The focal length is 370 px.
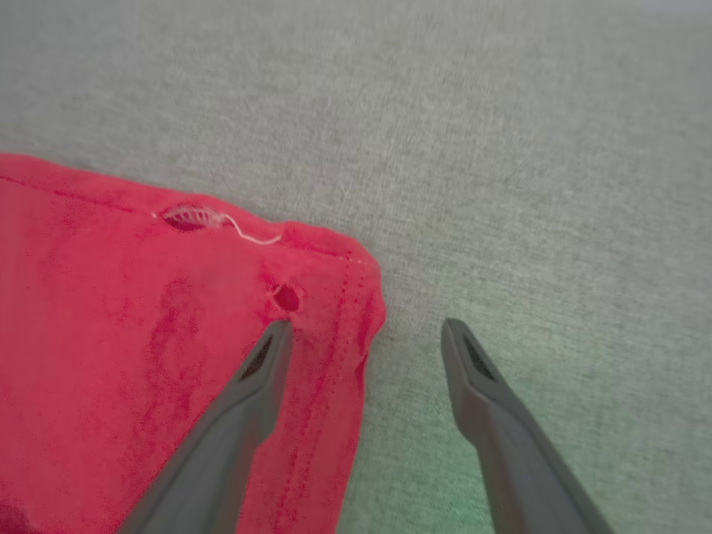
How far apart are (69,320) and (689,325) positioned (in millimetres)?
211

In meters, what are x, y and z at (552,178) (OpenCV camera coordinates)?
(0.076, -0.034, 0.141)

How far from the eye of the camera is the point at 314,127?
0.146 metres

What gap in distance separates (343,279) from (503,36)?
0.139 metres

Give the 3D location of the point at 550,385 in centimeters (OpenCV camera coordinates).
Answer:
(6.4, 3.9, 11.9)

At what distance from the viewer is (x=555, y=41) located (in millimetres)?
166

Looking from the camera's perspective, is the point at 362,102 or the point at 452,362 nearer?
the point at 452,362

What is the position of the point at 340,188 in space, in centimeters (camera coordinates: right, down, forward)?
(-0.6, -3.0, 13.8)

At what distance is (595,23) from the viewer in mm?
171

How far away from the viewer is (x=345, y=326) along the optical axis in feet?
0.385

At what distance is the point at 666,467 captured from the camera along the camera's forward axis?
113 mm

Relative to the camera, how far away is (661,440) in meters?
0.115

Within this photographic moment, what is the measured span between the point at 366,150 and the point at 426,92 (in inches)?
1.54

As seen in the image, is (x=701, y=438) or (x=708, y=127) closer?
(x=701, y=438)

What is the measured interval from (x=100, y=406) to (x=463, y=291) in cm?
12.2

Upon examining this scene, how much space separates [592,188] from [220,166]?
0.144m

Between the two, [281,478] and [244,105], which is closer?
[281,478]

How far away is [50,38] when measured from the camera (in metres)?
0.164

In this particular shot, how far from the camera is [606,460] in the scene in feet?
0.371

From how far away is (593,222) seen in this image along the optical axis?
13.6 centimetres

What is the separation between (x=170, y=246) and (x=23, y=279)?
5.1cm
